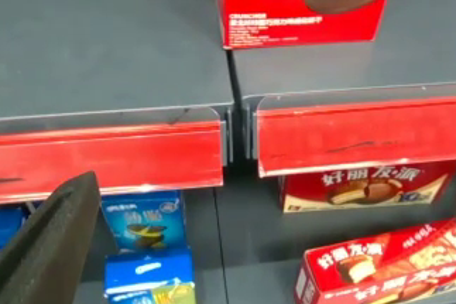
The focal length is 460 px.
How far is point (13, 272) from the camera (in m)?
0.089
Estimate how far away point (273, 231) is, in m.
0.728
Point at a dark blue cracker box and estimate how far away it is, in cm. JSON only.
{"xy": [150, 283], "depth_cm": 52.9}
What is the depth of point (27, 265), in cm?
9.1
